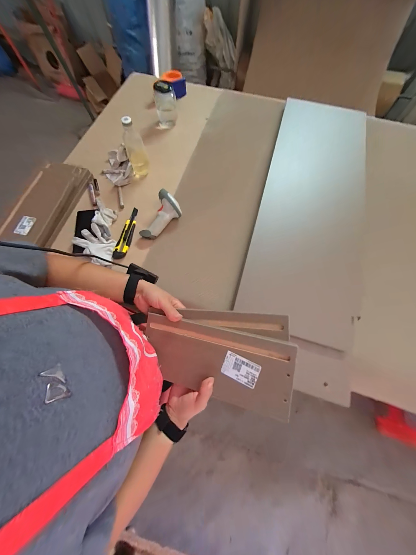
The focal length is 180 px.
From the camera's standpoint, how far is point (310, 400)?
1.129m

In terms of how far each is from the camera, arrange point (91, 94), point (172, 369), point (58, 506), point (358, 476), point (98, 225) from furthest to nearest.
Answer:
point (91, 94) > point (358, 476) > point (98, 225) > point (172, 369) > point (58, 506)

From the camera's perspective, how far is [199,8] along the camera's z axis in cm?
148.7

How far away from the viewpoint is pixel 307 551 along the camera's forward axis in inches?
37.94

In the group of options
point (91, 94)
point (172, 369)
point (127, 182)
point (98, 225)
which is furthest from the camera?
point (91, 94)

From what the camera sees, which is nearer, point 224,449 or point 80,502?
point 80,502

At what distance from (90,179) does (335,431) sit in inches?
70.29

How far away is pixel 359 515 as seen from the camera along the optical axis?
1061 mm

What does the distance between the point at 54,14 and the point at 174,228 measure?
2.428 meters

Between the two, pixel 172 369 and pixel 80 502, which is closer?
pixel 80 502

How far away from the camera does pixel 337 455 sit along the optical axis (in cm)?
105.7

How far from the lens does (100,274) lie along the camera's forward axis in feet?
1.254

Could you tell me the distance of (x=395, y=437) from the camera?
100.7cm

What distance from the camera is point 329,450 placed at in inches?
42.21

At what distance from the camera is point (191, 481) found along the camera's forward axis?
3.228 ft

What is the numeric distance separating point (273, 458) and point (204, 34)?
3054mm

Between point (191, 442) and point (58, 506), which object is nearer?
point (58, 506)

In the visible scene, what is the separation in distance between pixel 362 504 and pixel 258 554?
660mm

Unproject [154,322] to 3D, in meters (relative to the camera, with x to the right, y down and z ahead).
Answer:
(-0.108, 0.091, 0.370)

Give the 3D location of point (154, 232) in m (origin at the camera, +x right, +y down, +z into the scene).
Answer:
(-0.170, -0.143, 0.580)

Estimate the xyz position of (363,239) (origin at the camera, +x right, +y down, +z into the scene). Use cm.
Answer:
(68.1, -16.8, 80.6)

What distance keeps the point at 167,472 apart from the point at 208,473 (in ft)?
0.753

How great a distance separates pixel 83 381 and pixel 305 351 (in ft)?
1.595
